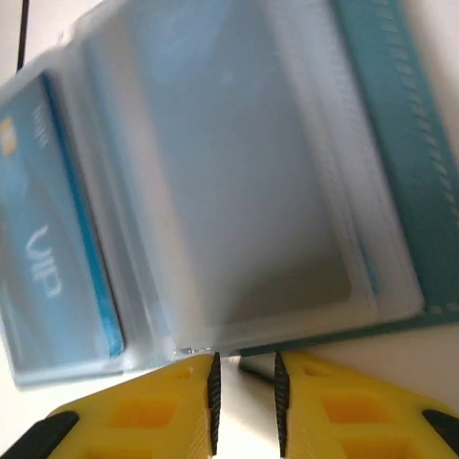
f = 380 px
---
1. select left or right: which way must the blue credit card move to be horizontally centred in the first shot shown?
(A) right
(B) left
(A)
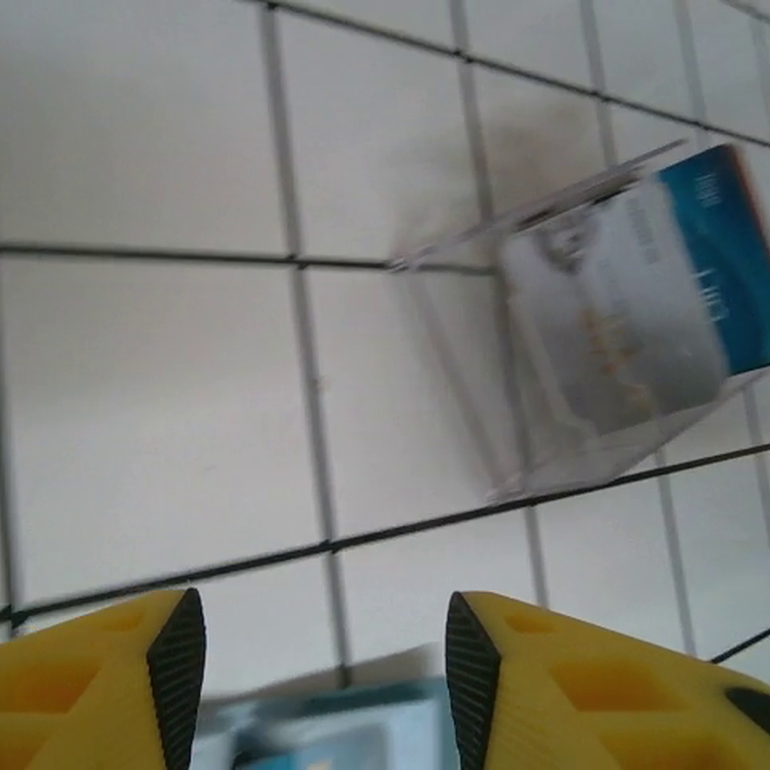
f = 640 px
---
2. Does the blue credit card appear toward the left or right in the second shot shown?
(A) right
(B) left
(A)
